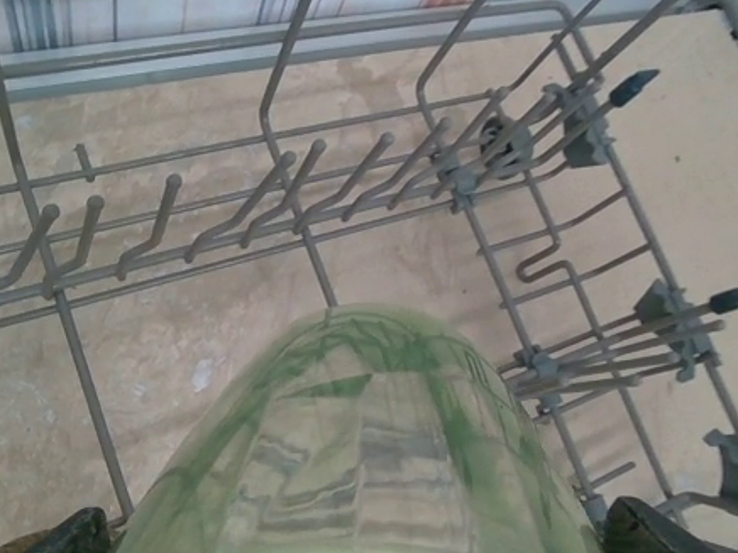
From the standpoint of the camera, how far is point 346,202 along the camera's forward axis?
0.362 metres

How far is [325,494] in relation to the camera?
76 millimetres

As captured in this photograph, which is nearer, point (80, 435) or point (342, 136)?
point (80, 435)

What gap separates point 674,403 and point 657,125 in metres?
0.199

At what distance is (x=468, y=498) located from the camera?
7.7cm

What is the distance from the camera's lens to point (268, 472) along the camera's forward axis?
0.265 ft

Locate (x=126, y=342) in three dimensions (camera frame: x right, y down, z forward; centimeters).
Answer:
(-11.1, 3.0, 29.7)

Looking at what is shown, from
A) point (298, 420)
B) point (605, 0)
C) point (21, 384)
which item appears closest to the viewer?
point (298, 420)

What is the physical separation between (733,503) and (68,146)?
1.178 ft

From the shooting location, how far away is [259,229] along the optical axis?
33.6cm

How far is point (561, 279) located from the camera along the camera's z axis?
1.313 ft

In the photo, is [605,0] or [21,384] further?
[605,0]

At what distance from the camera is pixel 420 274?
1.197ft

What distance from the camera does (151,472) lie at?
28.2cm

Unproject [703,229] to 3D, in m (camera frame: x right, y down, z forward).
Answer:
(0.228, -0.032, 0.457)

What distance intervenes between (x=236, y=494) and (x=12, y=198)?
27.7 cm

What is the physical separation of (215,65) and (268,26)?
4.9 centimetres

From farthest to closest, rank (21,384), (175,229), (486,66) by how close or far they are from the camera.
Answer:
(486,66) > (175,229) > (21,384)

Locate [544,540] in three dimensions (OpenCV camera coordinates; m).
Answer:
(0.020, 0.031, 0.075)

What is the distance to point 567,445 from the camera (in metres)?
0.337

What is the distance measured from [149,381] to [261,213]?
102 mm

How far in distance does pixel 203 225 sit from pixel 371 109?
0.127 m
